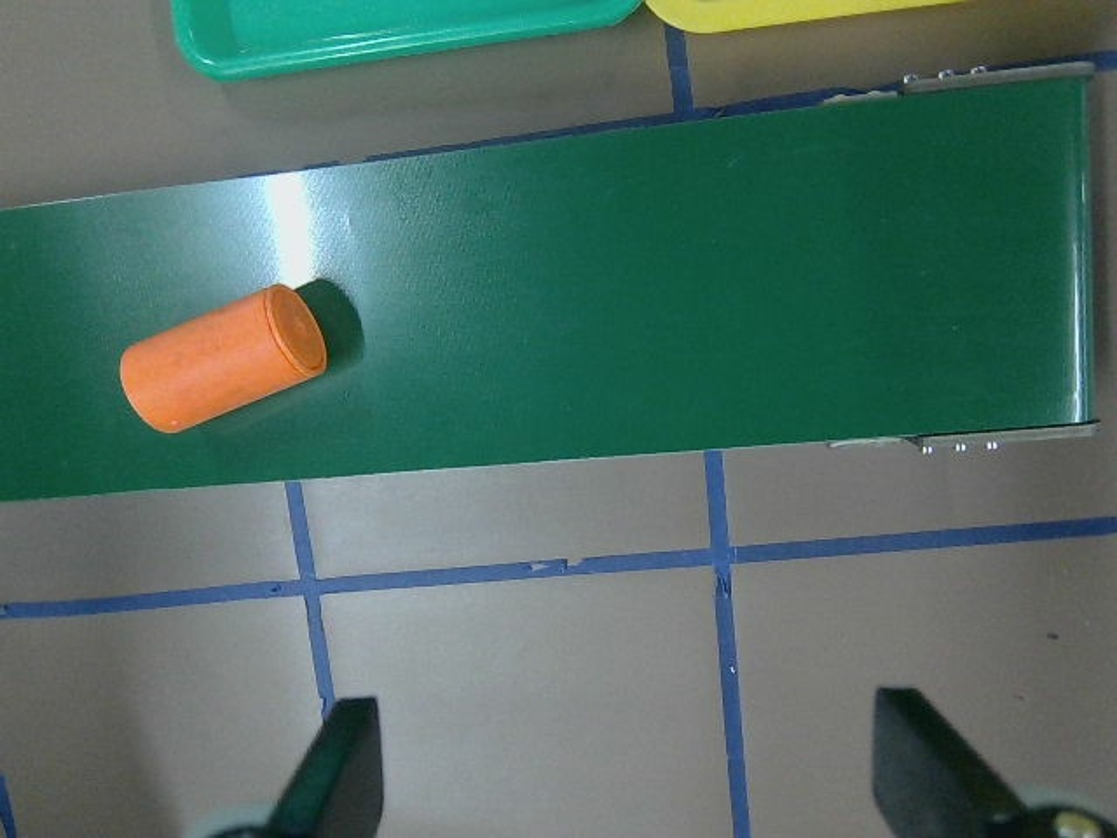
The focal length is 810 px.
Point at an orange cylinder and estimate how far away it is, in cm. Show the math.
Location: (253, 348)
Endpoints: (127, 399), (315, 322)
Size in pixels = √((315 - 127)² + (399 - 322)²) = 203 px
True size ≈ 9.4 cm
Distance = focal length · true size / size in pixels = 810 · 9.4 / 203 = 37.5 cm
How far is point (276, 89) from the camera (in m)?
0.448
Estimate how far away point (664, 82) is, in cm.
42.5
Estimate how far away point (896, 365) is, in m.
0.366
